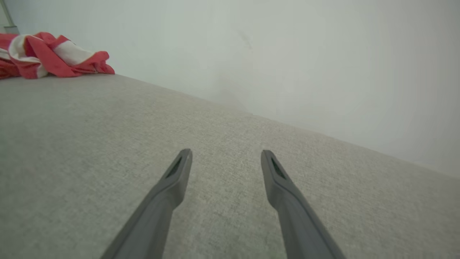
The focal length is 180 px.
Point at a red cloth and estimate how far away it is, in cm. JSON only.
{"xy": [37, 55], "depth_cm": 26.0}
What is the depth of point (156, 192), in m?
0.075
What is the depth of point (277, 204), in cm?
7.9
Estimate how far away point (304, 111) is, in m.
0.463
